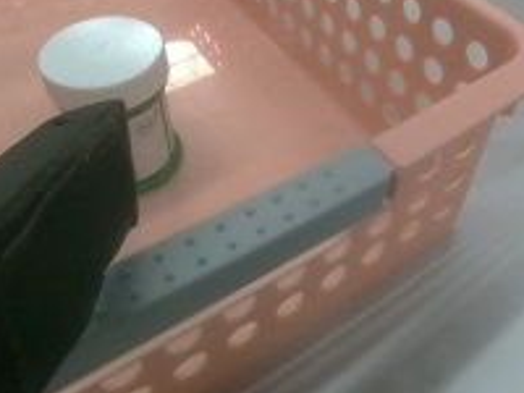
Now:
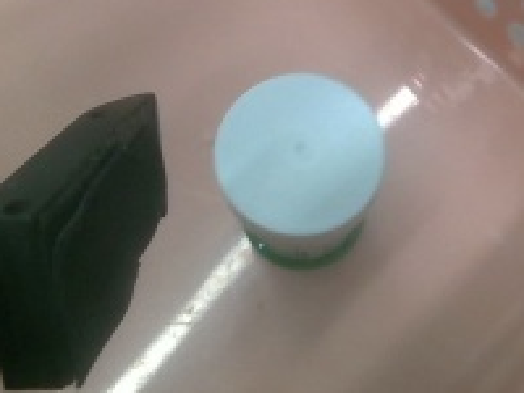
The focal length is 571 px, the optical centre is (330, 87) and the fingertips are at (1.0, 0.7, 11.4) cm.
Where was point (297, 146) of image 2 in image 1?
[100, 45]
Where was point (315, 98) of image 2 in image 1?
[126, 27]
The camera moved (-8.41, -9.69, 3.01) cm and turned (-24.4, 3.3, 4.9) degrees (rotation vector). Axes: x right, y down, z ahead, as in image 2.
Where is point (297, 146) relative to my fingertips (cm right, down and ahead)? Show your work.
Match in image 1: (100, 45)
Lens distortion: small
Corrected for the turn = (100, 45) rotated by (24.4, -3.3, -4.9) degrees = (13, -203)
Parallax in y = -203 − 146 = -349 px
Pixels from centre = -203 − 87 = -290 px
Depth = (focal length × move down − pixels from centre × move ahead) ÷ parallax = (571 × (-9.69) − (-290) × 3.01) ÷ (-349) = (-5532.99 − (-872.9)) ÷ (-349) = -4660.09 ÷ (-349) = 13.4 cm
Right of the camera = (x − centre x) × depth ÷ focal length = (297 − 330) × 13.4 ÷ 571 = -0.8 cm
Down from the camera = (y − centre y) × depth ÷ focal length = (146 − 87) × 13.4 ÷ 571 = 1.4 cm
From the fingertips = (right, down, depth) − fingertips = (-0.8, 1.4, 13.4) − (1.0, 0.7, 11.4) = (-1.8, 0.7, 2.0) cm
Between the fingers? no
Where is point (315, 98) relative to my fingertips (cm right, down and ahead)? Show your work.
Match in image 1: (126, 27)
Lens distortion: small
Corrected for the turn = (126, 27) rotated by (24.4, -3.3, -4.9) degrees = (37, -229)
Parallax in y = -229 − 98 = -327 px
Pixels from centre = -229 − 87 = -316 px
Depth = (focal length × move down − pixels from centre × move ahead) ÷ parallax = (571 × (-9.69) − (-316) × 3.01) ÷ (-327) = (-5532.99 − (-951.16)) ÷ (-327) = -4581.83 ÷ (-327) = 14.0 cm
Right of the camera = (x − centre x) × depth ÷ focal length = (315 − 330) × 14.0 ÷ 571 = -0.4 cm
Down from the camera = (y − centre y) × depth ÷ focal length = (98 − 87) × 14.0 ÷ 571 = 0.3 cm
From the fingertips = (right, down, depth) − fingertips = (-0.4, 0.3, 14.0) − (1.0, 0.7, 11.4) = (-1.4, -0.4, 2.6) cm
Between the fingers? no
